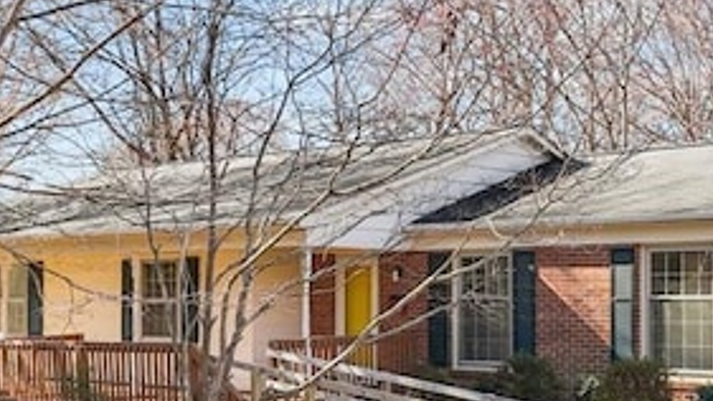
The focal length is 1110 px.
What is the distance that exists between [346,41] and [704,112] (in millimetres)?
22542

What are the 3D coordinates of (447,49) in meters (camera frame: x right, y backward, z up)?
(0.93, -11.39, 1.51)

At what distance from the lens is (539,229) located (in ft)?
46.0

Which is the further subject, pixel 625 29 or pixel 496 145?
pixel 625 29

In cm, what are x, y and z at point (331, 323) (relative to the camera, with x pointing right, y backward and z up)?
(-35, -1576, -175)

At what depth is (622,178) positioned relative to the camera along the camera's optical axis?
1545cm

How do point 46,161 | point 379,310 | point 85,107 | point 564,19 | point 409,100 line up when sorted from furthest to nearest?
point 564,19 → point 379,310 → point 409,100 → point 46,161 → point 85,107

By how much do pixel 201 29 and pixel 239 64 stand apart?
50 cm

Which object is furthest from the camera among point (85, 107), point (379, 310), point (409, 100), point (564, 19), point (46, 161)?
point (564, 19)

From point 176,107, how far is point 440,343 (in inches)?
292

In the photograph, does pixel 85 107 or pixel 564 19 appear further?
pixel 564 19

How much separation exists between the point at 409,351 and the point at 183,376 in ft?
25.5

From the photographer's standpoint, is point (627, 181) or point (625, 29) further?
point (625, 29)

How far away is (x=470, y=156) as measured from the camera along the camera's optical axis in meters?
15.8

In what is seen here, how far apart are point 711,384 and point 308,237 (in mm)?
5137

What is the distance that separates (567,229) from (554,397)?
2.11 metres

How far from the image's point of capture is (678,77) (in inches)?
1141

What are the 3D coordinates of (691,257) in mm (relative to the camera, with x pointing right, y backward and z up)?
(4132, -13482, -695)

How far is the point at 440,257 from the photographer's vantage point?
15.3 m

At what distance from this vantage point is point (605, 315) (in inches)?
549

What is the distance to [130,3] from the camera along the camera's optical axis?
23.5ft

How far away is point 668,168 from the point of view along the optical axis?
51.6 feet

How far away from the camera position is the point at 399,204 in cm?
1477
